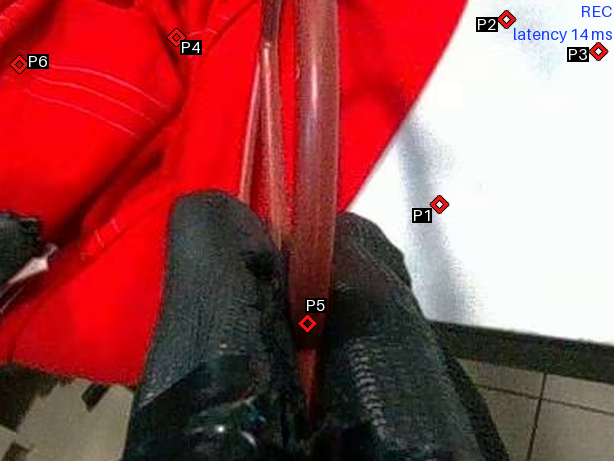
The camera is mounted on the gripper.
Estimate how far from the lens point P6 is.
Somewhere near 223 mm.
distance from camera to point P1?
Approximately 175 mm.
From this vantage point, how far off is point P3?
Around 176 mm.
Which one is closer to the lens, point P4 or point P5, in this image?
That's point P5.
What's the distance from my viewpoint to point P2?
198 mm or so.
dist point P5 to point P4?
It comes to 195 mm.
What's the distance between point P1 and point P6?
Around 159 mm.
